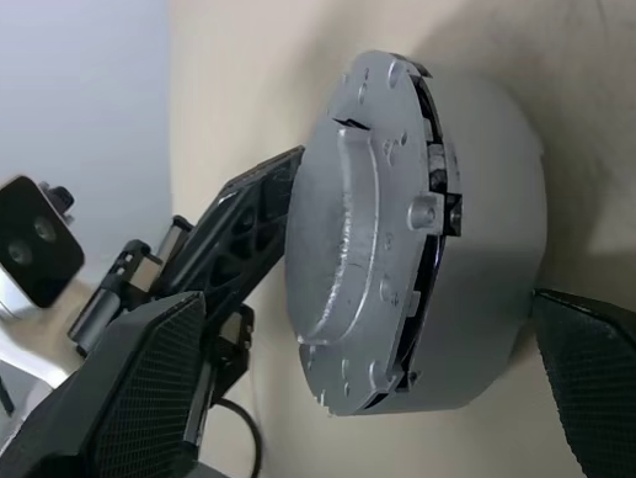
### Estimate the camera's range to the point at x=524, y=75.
4 inches

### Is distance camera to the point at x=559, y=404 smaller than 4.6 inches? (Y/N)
Y

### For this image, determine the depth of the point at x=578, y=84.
4 inches

